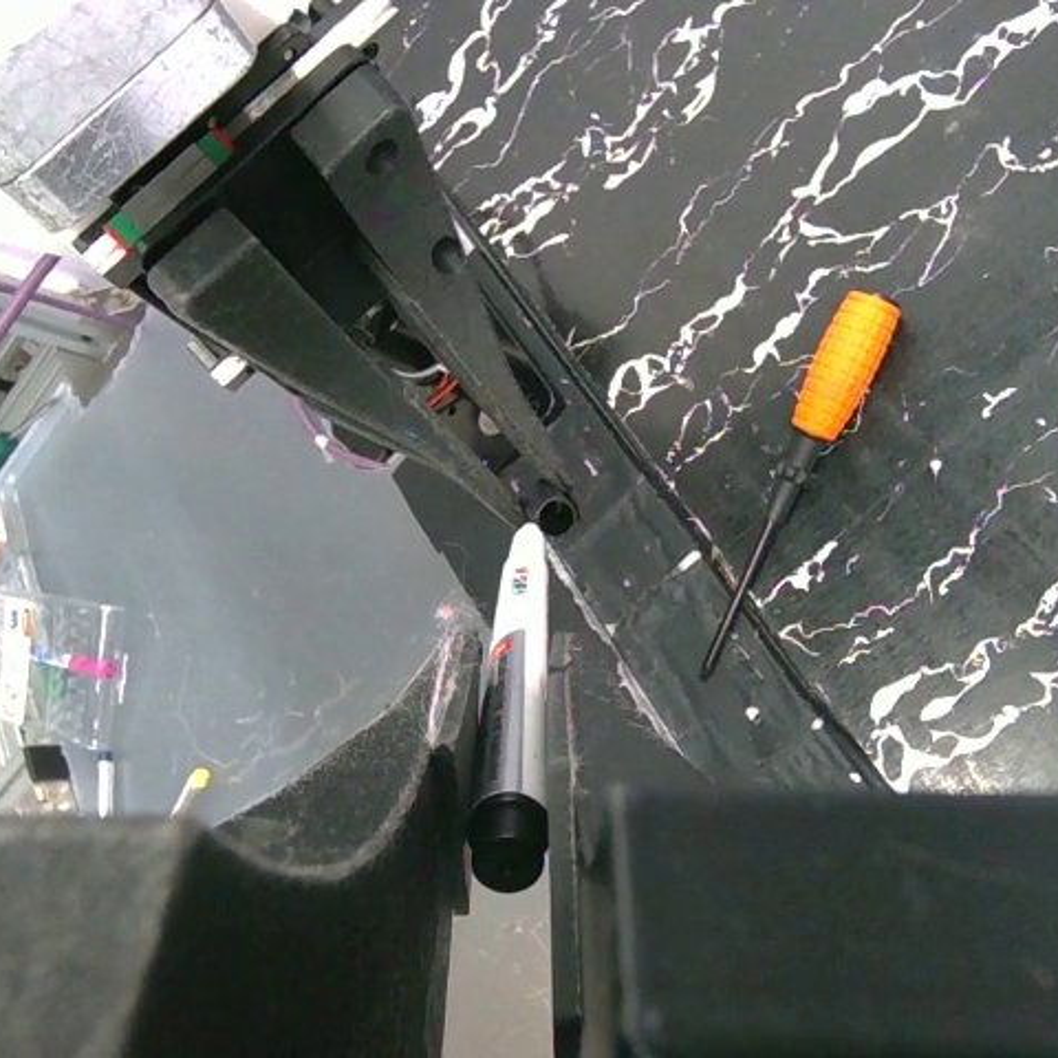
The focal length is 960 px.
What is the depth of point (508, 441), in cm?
25.6
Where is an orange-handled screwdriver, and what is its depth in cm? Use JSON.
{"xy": [860, 331], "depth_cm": 39.8}
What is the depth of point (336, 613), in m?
0.582
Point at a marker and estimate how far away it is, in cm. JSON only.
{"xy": [510, 717], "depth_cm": 11.3}
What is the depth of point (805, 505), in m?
0.426
